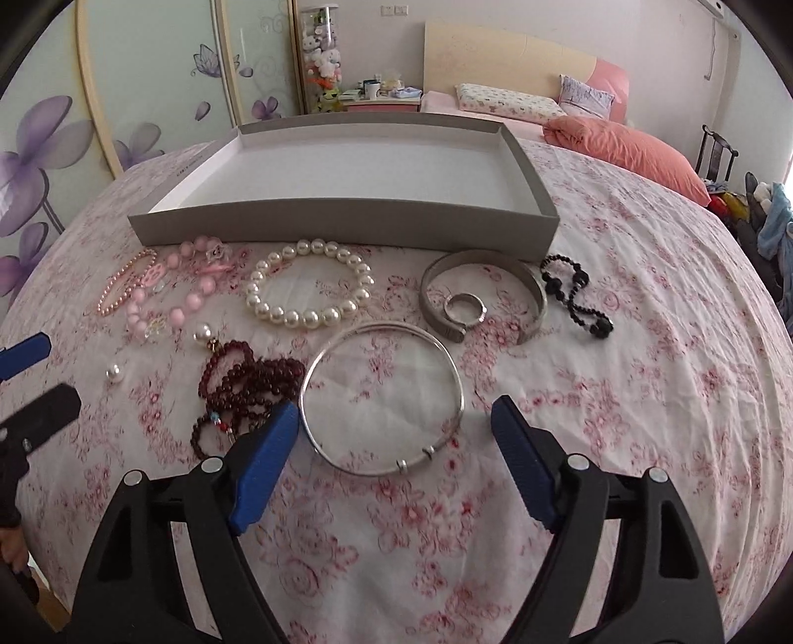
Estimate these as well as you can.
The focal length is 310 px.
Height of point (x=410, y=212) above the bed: 2.8cm
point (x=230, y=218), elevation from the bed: 2.2cm
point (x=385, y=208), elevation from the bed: 2.8cm
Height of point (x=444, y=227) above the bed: 1.9cm
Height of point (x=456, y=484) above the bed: 0.0cm
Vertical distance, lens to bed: 11.8cm
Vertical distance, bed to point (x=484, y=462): 0.0cm
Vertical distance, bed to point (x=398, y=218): 2.3cm
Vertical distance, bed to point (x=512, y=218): 3.1cm
